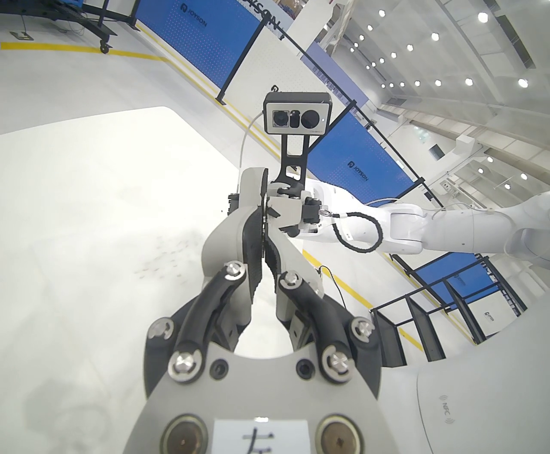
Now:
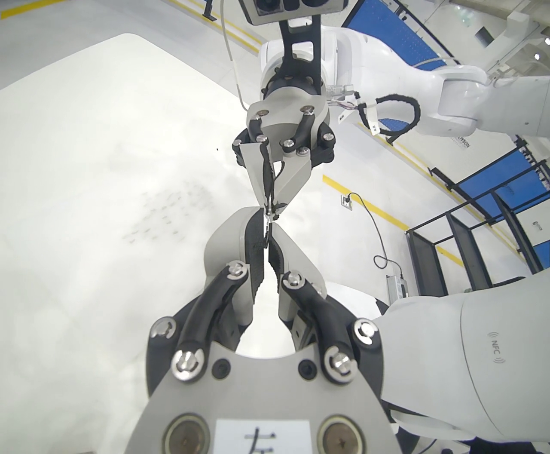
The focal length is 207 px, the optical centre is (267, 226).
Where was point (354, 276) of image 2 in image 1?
hidden
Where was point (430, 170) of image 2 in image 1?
[391, 255]
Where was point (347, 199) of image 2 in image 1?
[318, 271]
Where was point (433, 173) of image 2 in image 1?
[393, 258]
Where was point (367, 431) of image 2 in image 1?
on the gripper
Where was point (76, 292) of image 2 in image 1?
[83, 315]
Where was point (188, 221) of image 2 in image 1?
[191, 267]
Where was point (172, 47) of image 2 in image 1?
[185, 117]
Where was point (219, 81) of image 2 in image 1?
[219, 151]
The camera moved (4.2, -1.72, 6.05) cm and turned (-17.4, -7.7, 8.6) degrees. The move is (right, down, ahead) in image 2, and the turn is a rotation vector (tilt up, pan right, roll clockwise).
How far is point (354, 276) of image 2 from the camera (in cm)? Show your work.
Same point in image 1: hidden, so can't triangulate
Depth by eye ≈ 141.6 cm
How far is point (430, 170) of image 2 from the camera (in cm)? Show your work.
Same point in image 1: (391, 255)
Lens distortion: too large to triangulate
Depth by eye ≈ 334.0 cm
